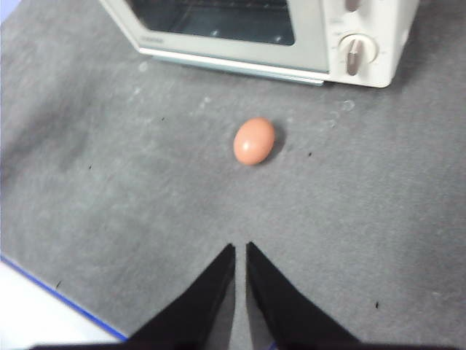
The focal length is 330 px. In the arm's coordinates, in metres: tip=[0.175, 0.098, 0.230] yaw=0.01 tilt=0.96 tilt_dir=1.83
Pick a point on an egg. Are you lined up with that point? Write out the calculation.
Egg: at (255, 138)
Going straight down, the gripper lands at: (315, 325)
Gap right in the picture ≈ -0.038 m
Gap up in the picture ≈ 0.181 m
Picture right, in the arm's axes = (cos(yaw), sin(yaw)) = (cos(0.01), sin(0.01)) = (1.000, 0.010)
Picture up, in the arm's axes = (-sin(yaw), cos(yaw)) = (-0.010, 1.000)
Move = gap right × picture right + gap up × picture up = -0.038 × (1.000, 0.010) + 0.181 × (-0.010, 1.000) = (-0.040, 0.181) m
Goal = tip + move = (0.175, 0.098) + (-0.040, 0.181) = (0.135, 0.279) m
Length of the move = √((-0.040)² + 0.181²) = 0.185 m
Lined up (within 0.02 m)? 0.185 ≥ 0.02, so no
